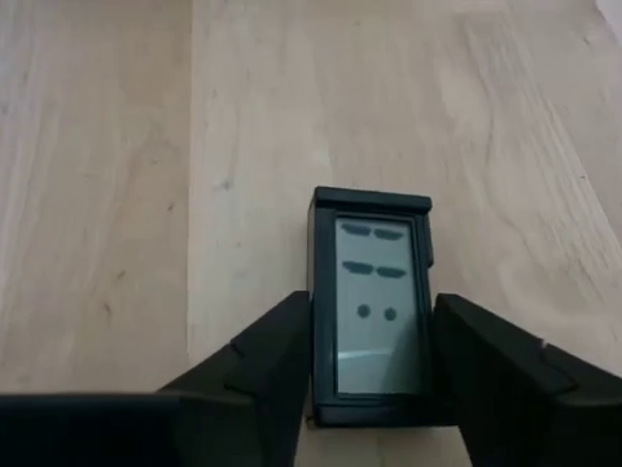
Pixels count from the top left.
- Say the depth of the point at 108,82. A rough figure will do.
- The camera's distance to the point at 108,82 comes out to 12 centimeters.
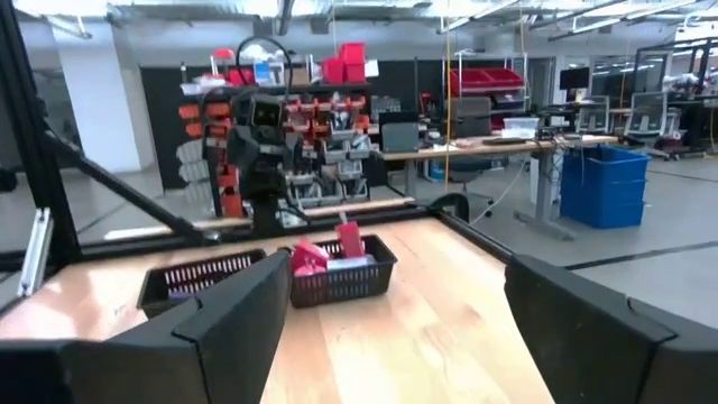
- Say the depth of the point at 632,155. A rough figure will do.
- The camera's distance to the point at 632,155 comes out to 273 centimeters.
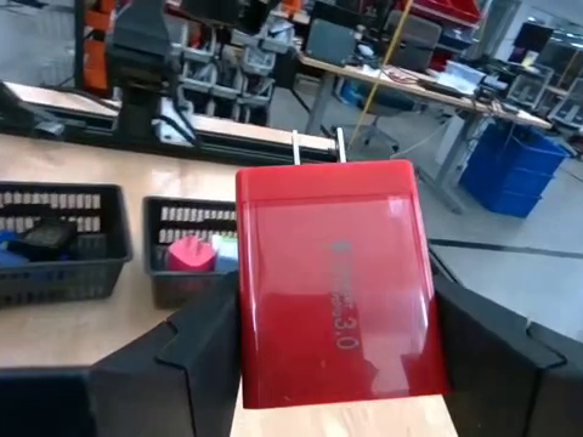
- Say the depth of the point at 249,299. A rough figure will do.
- The camera's distance to the point at 249,299 comes out to 9 centimeters.
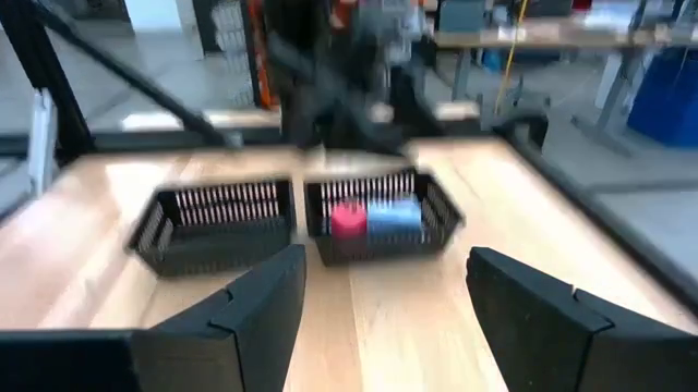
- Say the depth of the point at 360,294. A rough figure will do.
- The camera's distance to the point at 360,294 comes out to 33 centimeters.
